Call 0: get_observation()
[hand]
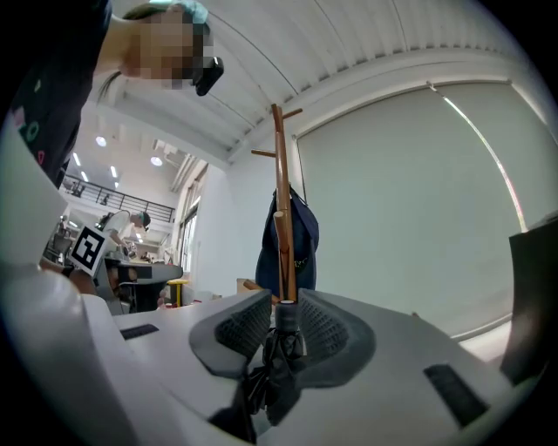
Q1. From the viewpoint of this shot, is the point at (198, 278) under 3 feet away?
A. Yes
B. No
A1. B

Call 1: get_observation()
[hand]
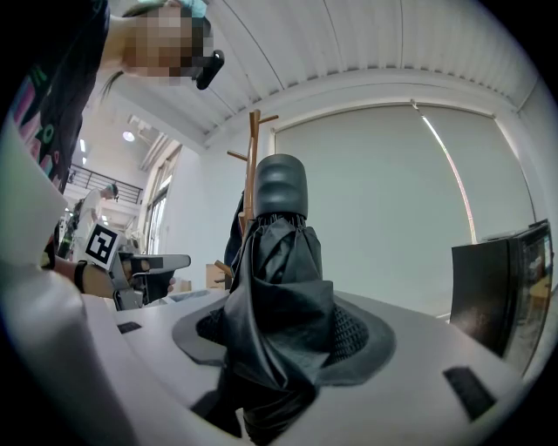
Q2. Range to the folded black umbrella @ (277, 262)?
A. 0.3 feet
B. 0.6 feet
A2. A

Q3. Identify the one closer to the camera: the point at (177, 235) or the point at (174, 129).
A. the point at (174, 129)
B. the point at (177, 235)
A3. A

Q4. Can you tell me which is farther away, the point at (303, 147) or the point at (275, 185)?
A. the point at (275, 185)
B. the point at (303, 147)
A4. B

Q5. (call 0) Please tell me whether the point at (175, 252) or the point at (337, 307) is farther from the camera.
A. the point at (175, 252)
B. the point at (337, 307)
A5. A

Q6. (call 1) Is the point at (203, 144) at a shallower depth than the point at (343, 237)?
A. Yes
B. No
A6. B

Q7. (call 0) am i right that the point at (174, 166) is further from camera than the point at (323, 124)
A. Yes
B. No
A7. A

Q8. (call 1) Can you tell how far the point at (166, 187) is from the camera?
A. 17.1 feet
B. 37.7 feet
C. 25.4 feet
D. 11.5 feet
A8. D

